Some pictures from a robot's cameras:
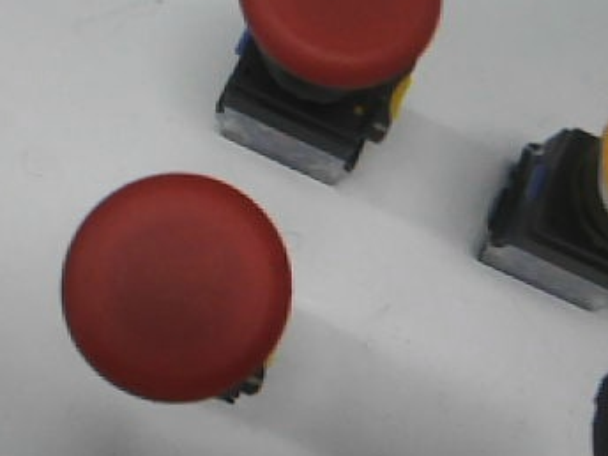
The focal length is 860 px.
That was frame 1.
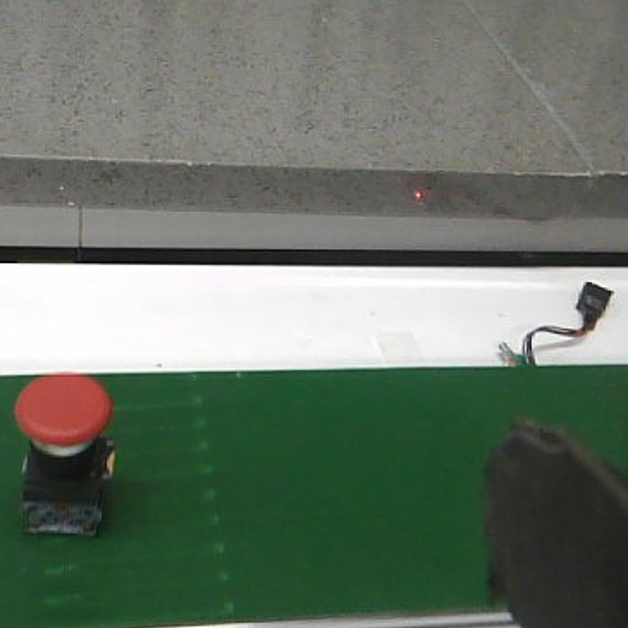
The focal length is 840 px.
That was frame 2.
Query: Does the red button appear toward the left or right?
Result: left
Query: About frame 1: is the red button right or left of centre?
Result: left
